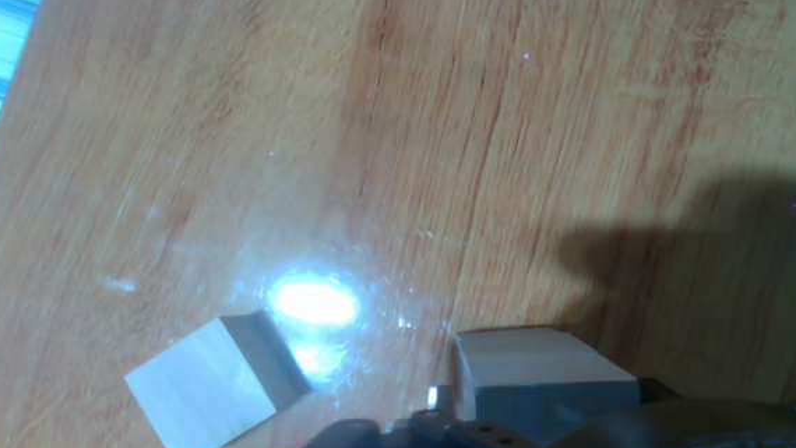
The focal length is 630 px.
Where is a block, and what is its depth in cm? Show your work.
Position in the image: (224, 378)
Endpoints: (152, 424), (283, 342)
Apparent size = √((283 - 152)² + (424 - 342)²) = 155 px
Actual size ≈ 7.4 cm
Distance = focal length · actual size / apparent size = 630 · 7.4 / 155 = 30.1 cm
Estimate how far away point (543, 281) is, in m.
0.337
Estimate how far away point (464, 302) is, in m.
0.335
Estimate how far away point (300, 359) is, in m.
0.331
